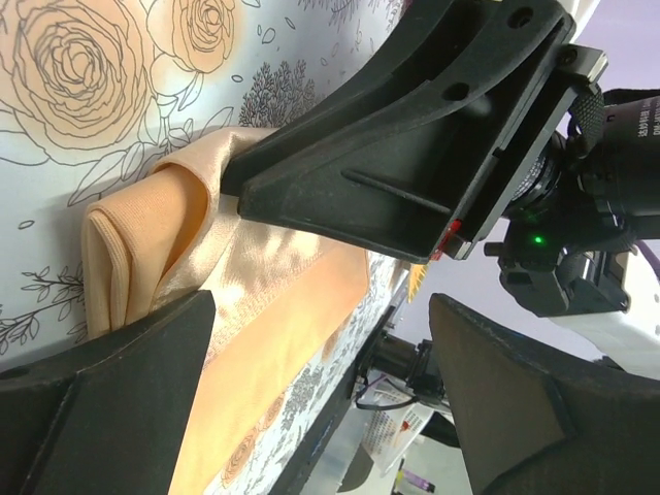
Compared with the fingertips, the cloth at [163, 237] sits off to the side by 4.0 cm left.
